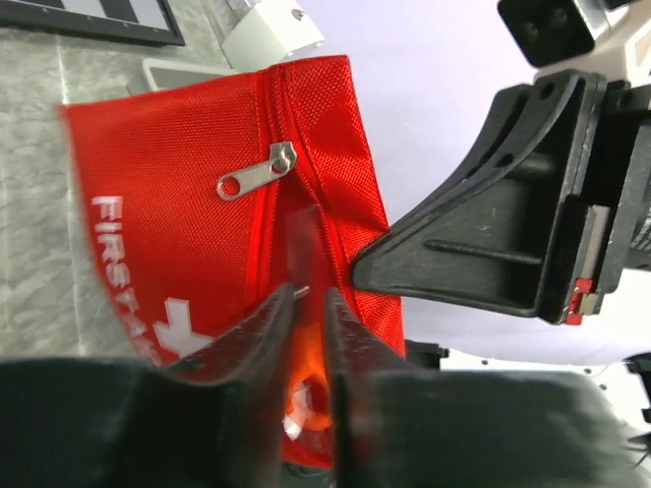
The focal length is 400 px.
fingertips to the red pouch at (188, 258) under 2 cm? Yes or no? no
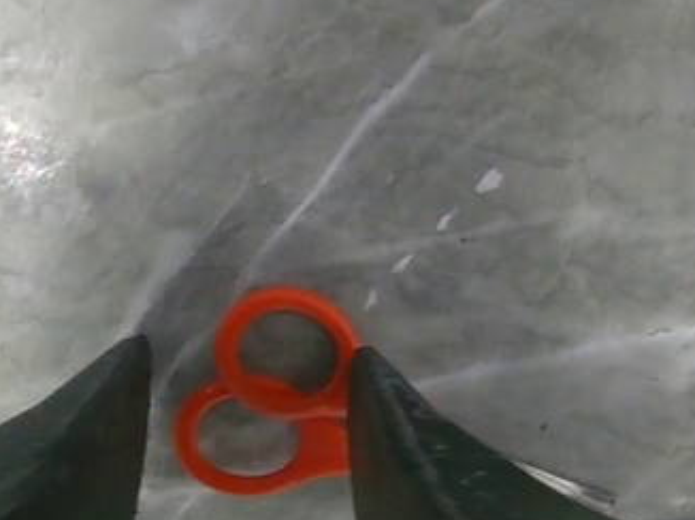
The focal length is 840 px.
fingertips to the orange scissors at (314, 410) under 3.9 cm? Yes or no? yes
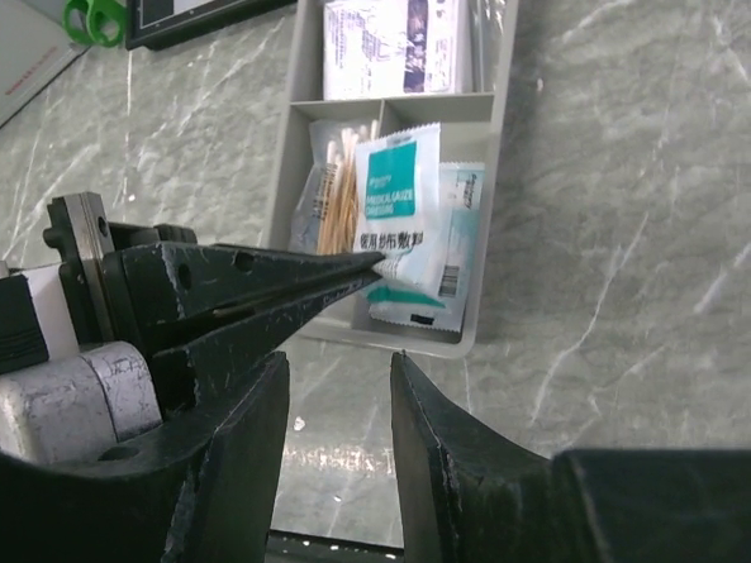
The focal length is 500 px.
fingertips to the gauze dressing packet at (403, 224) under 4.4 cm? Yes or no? no
